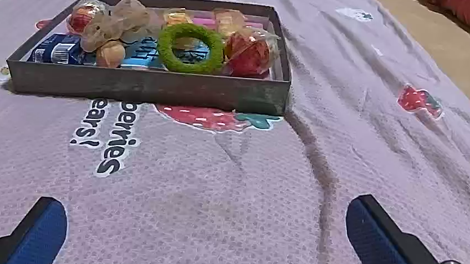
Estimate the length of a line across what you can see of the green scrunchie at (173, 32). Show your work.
Real size: about 7.0 cm
Edge pixels: (157, 47), (223, 49)
Size in the image = sqrt((223 - 157)^2 + (49 - 47)^2) = 66 px
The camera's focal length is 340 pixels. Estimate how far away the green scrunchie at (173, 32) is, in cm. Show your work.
Distance from the camera = focal length * real size / size in the image = 340 * 7.0 / 66 = 36.1 cm
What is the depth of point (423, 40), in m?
0.538
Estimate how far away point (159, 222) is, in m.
0.197
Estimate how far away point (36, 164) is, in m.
0.236
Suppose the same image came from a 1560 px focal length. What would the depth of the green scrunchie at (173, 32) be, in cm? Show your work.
Distance from the camera = focal length * real size / size in the image = 1560 * 7.0 / 66 = 165.5 cm
